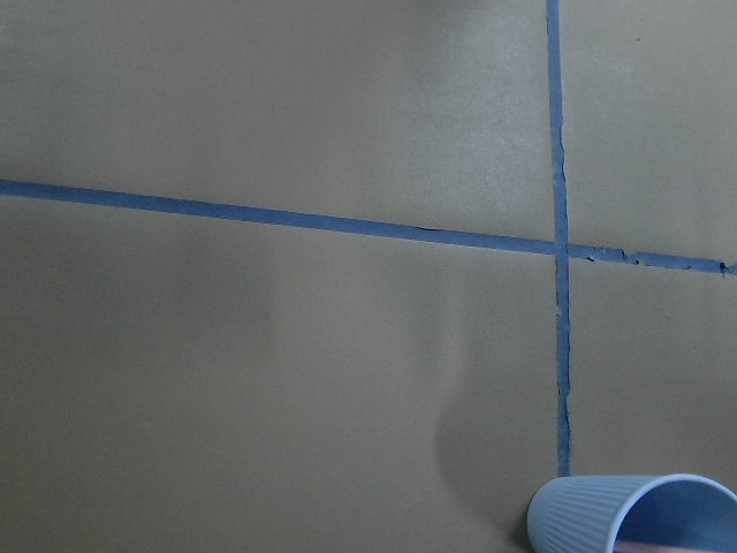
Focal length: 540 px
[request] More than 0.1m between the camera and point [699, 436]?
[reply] Yes.
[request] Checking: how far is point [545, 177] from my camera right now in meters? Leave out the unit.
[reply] 0.389
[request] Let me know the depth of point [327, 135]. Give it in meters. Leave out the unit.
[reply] 0.372
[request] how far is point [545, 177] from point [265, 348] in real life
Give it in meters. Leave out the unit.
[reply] 0.232
